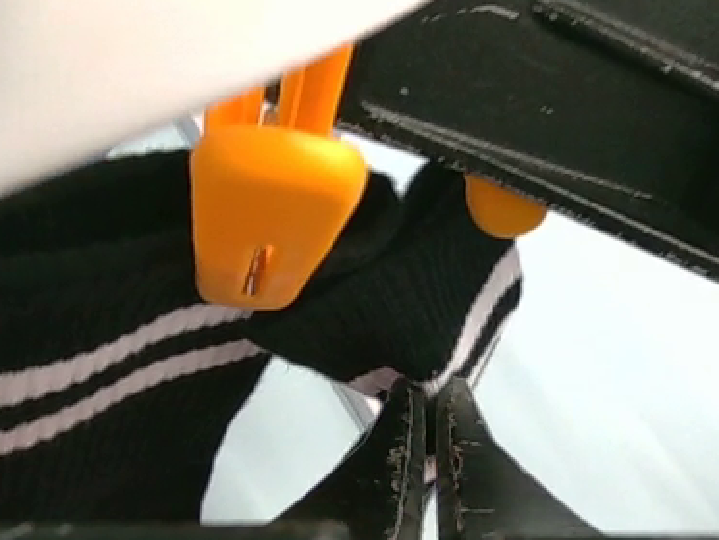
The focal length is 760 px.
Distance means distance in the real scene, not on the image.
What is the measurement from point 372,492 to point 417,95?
0.154 ft

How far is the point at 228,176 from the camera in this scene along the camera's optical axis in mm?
78

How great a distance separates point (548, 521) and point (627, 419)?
0.57 m

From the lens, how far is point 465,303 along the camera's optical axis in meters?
0.14

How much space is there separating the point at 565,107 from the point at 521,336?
54.1cm

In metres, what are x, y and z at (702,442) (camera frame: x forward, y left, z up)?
(0.616, -0.296, -0.149)

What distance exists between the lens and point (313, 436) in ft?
1.67

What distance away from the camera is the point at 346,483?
3.64 inches

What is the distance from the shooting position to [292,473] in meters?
0.49

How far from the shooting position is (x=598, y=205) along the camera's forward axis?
0.324ft

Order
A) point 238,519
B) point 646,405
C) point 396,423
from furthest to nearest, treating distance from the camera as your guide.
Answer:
1. point 646,405
2. point 238,519
3. point 396,423

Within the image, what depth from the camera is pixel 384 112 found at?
0.09 m

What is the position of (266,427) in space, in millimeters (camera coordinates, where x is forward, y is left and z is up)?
(504, 60, -105)

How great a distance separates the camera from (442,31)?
3.35 inches

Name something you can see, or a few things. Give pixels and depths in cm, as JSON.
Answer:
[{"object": "orange clip", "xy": [270, 216], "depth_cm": 8.6}]

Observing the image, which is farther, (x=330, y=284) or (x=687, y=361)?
(x=687, y=361)

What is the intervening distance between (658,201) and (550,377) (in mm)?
521

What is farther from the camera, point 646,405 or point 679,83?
point 646,405
